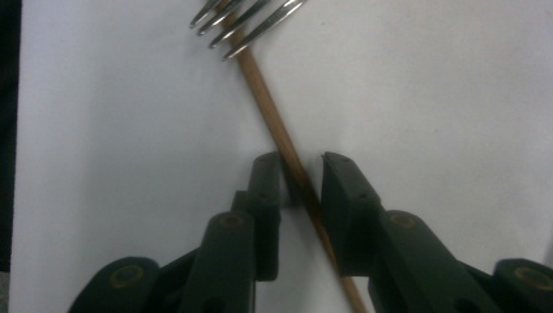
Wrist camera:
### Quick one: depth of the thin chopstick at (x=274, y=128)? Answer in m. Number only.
0.106

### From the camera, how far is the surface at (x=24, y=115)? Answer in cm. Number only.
10.1

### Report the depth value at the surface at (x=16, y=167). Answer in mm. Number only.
104

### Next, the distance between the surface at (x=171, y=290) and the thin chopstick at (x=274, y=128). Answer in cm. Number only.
6.5

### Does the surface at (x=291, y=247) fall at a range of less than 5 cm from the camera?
No.

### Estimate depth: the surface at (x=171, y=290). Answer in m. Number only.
0.057

